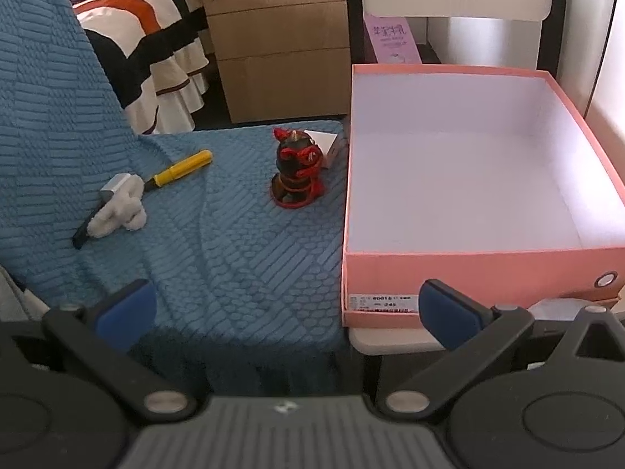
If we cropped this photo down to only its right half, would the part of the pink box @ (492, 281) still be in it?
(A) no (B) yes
(B)
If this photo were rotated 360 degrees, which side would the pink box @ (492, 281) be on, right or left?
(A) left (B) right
(B)
